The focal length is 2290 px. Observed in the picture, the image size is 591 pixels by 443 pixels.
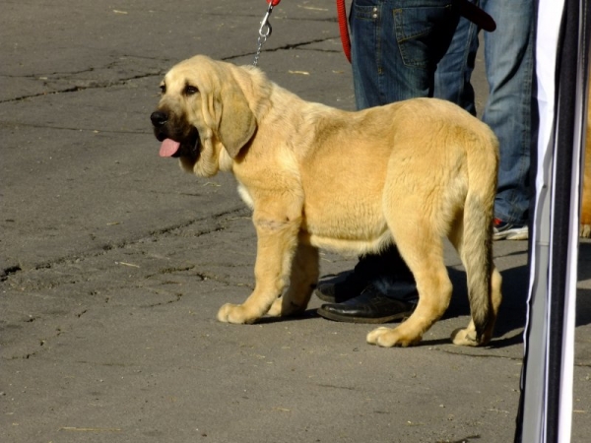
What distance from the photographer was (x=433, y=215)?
9.41 metres

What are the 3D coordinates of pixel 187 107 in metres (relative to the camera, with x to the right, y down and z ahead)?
(-0.47, -0.49, 9.96)

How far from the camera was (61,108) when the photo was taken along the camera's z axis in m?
18.2

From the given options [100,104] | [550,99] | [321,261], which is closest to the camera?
[550,99]

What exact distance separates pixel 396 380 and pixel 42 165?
21.9 feet

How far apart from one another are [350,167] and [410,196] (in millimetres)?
507

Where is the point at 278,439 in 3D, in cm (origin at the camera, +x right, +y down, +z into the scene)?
(-6, 76, 794)

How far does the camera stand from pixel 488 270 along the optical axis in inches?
375

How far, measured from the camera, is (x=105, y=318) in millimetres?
10391

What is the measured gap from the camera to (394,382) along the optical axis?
29.7 feet

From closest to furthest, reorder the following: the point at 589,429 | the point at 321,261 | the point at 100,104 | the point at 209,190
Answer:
the point at 589,429
the point at 321,261
the point at 209,190
the point at 100,104

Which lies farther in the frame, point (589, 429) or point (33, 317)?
point (33, 317)

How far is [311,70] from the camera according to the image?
2164 cm

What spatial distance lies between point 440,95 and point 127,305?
9.21 feet

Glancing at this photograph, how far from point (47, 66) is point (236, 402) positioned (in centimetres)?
1269

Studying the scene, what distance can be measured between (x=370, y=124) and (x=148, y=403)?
1991mm

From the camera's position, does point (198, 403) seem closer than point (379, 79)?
Yes

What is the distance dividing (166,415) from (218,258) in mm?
4055

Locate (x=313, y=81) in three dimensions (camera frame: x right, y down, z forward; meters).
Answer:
(0.16, -1.27, 20.72)

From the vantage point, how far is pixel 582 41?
5.07 metres

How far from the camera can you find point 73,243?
1248cm

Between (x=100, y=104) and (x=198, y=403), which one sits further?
(x=100, y=104)

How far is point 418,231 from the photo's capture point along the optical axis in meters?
9.42
